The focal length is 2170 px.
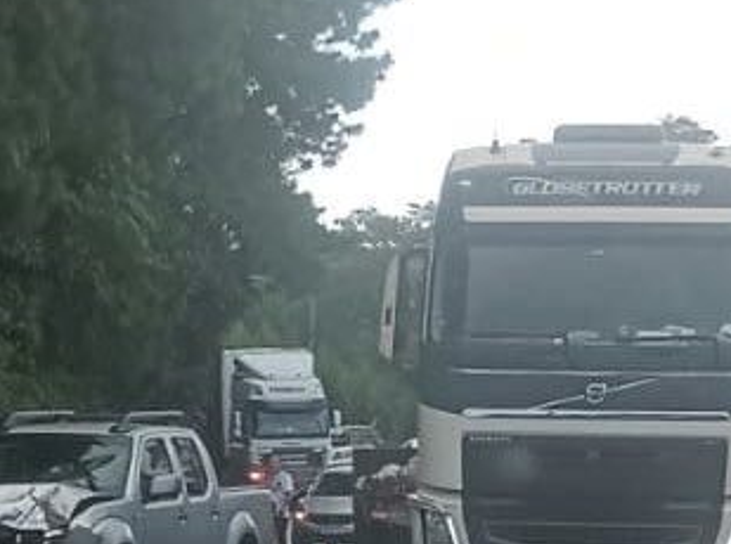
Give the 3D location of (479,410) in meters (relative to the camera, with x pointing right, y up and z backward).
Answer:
(0.76, -0.93, -14.84)

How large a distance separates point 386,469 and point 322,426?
2493 centimetres

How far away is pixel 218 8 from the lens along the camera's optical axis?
29.0 metres

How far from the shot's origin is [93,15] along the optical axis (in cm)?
2694

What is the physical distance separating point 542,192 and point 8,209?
386 inches

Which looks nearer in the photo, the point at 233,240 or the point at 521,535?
the point at 521,535

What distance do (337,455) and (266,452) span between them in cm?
693

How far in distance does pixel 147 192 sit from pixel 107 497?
15.1 m

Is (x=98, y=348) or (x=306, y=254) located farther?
(x=306, y=254)

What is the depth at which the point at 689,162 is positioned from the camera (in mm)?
15724

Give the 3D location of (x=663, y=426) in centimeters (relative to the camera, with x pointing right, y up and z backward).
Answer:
(198, -103, -1472)

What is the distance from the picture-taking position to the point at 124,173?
29.6 m

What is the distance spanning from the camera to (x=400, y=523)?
2667 centimetres

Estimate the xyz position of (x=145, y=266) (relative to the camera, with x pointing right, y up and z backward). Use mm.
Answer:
(-3048, 79, -30003)

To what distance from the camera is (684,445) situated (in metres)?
14.7

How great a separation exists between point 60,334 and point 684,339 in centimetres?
1618

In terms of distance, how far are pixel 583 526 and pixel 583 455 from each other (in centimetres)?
49

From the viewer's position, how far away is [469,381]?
14.9 metres

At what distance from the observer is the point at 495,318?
1505cm

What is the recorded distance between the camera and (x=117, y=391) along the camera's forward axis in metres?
32.9

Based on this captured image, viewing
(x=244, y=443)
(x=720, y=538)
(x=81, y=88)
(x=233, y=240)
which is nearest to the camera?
(x=720, y=538)

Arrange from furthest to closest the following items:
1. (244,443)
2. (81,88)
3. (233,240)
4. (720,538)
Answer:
(244,443), (233,240), (81,88), (720,538)
